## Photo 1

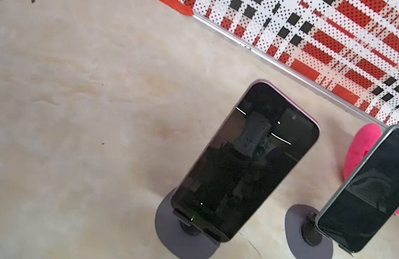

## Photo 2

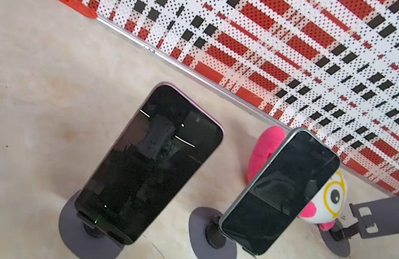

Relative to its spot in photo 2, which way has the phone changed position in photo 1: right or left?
Right
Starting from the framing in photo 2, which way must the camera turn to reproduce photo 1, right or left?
Left
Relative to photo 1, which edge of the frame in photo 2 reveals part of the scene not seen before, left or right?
Right
